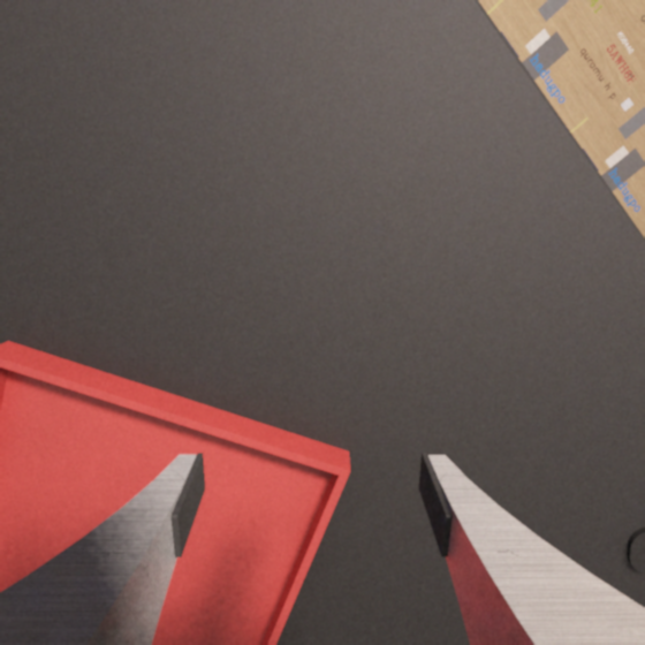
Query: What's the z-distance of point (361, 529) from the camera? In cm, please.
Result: Around 24.8 centimeters.
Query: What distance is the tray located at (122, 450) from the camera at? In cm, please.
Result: Around 23.3 centimeters.
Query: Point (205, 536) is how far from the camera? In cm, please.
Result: Around 24.6 centimeters.
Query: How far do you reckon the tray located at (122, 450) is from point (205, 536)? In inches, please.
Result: Around 2.5 inches.
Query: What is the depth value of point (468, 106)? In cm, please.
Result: Around 19.1 centimeters.
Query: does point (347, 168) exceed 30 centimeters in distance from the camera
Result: No.
